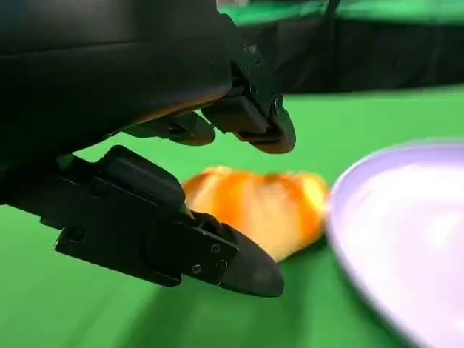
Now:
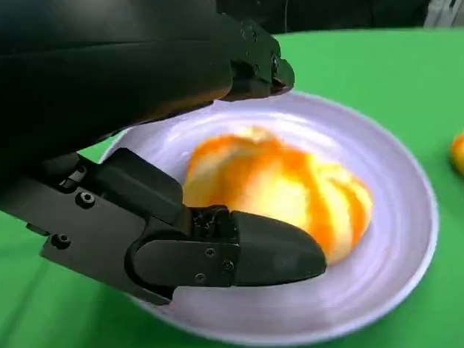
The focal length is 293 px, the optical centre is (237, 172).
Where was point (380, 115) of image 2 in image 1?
out of view
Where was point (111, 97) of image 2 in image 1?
on the gripper
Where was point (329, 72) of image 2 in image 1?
out of view
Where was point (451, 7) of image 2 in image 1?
out of view
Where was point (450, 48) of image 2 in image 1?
out of view
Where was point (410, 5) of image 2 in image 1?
out of view
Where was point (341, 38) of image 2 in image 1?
out of view
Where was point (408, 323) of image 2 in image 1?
out of view
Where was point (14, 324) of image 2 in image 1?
out of view
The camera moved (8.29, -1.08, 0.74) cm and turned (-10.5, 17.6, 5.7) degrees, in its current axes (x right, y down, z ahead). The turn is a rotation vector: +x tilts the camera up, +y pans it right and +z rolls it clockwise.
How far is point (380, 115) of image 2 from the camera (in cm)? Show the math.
Same point in image 1: out of view, so can't triangulate
Estimated depth ≈ 26.5 cm
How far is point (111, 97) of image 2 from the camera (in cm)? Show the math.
Same point in image 1: it moves with the camera, so can't triangulate
Estimated depth ≈ 6.2 cm
